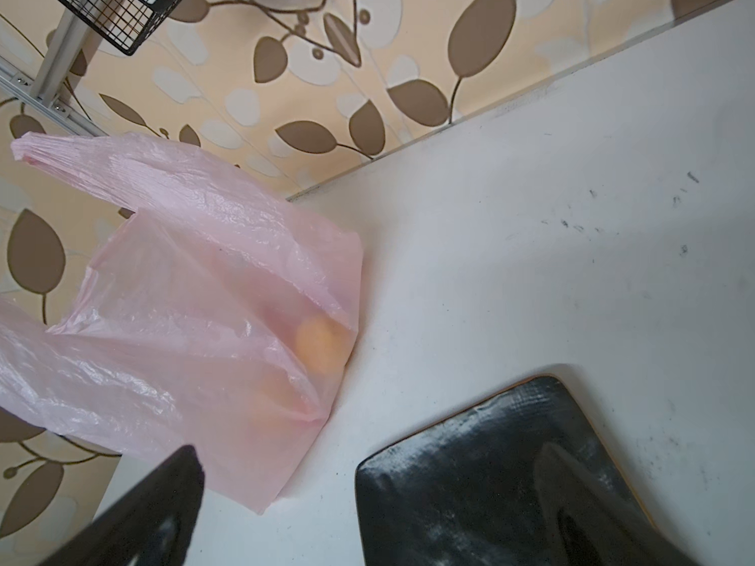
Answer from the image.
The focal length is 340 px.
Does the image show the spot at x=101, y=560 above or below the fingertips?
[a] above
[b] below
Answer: b
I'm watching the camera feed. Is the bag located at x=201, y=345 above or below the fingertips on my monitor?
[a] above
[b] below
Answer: a
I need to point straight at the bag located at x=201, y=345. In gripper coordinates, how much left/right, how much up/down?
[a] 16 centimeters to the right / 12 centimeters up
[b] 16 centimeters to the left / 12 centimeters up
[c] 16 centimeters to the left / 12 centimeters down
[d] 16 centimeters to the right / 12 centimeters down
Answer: c
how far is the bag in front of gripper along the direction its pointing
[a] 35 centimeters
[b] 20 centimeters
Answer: b
